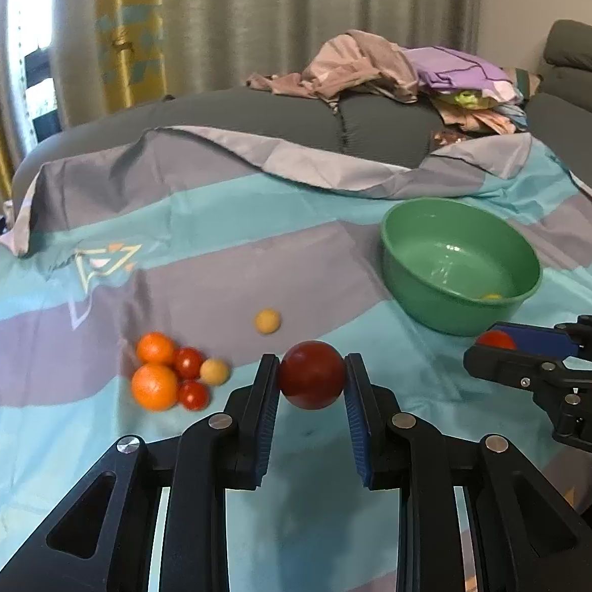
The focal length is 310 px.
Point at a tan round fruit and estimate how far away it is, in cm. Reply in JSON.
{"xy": [215, 372], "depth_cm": 26.8}
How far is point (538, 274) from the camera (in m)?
0.28
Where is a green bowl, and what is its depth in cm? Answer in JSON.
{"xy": [448, 254], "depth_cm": 41.7}
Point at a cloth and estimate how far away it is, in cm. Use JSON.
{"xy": [358, 61], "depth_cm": 55.0}
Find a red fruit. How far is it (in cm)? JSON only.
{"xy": [314, 370], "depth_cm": 10.9}
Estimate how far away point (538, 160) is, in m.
0.59
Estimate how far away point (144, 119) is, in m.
0.49
